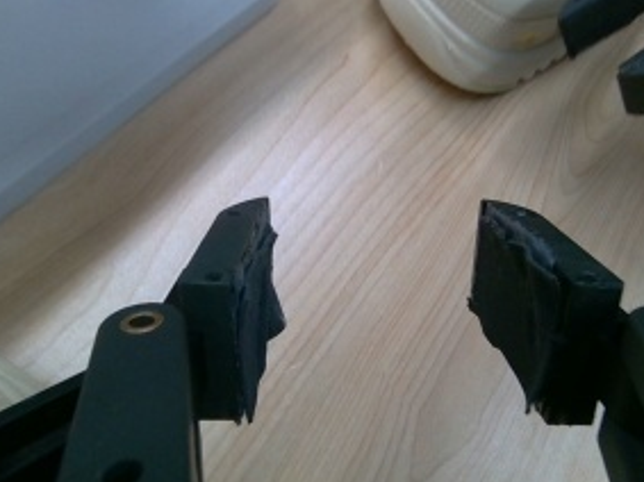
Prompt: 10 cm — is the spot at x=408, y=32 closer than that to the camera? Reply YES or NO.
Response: NO

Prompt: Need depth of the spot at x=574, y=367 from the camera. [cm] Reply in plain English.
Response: The spot at x=574, y=367 has a depth from the camera of 8 cm.

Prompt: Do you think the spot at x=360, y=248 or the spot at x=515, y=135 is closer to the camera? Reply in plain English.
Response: For the spot at x=360, y=248 versus the spot at x=515, y=135, closer to the camera is the spot at x=360, y=248.

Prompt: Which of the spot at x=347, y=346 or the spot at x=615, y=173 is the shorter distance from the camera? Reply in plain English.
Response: Out of the spot at x=347, y=346 and the spot at x=615, y=173, closest to the camera is the spot at x=347, y=346.

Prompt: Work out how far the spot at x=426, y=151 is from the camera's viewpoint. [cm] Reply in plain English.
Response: The spot at x=426, y=151 appears at a camera distance of 24 cm.

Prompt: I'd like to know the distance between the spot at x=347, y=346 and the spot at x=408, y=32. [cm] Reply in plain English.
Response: The estimated distance from the spot at x=408, y=32 to the spot at x=347, y=346 is 16 cm.

